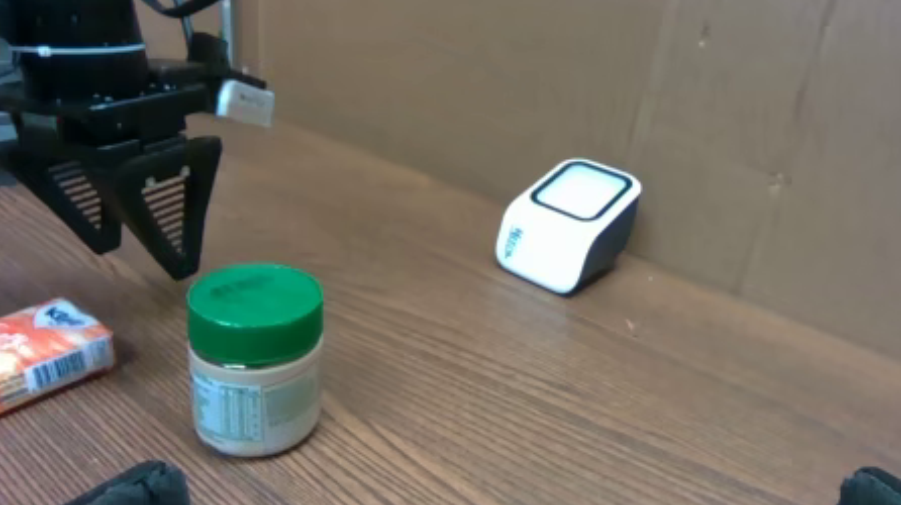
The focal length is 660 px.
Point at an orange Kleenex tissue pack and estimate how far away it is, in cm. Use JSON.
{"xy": [11, 360], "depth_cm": 34.8}
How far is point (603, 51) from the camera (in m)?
0.654
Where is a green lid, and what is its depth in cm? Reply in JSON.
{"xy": [251, 360], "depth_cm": 31.8}
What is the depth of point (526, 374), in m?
0.458
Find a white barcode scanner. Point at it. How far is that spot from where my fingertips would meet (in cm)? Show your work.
Where the fingertips would meet: at (525, 498), depth ≈ 9.5 cm
White barcode scanner: at (566, 227), depth ≈ 56.5 cm
Ahead = object depth - fingertip depth = 56.5 - 9.5 = 47.0 cm
Right of the fingertips ≈ 3.4 cm
Down from the fingertips ≈ -6.1 cm
Straight-line distance = sqrt(ahead^2 + right^2 + down^2) = sqrt(47.0^2 + 3.4^2 + (-6.1)^2) = 47.5 cm
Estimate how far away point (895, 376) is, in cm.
53.9
